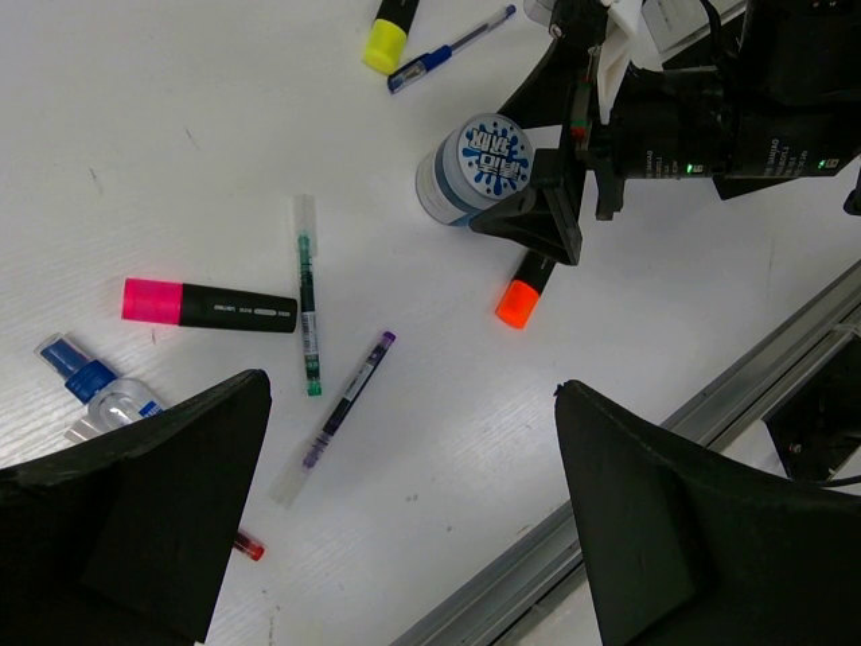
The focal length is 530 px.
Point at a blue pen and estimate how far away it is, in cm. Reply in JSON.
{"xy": [428, 61], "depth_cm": 41.4}
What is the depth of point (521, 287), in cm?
42.9
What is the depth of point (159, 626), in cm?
9.3
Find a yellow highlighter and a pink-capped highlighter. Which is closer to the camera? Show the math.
Yellow highlighter: pixel (393, 27), depth: about 39.5 cm
Pink-capped highlighter: pixel (154, 302), depth: about 31.9 cm
Depths: 31.9 < 39.5
Answer: pink-capped highlighter
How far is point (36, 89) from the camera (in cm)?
31.5
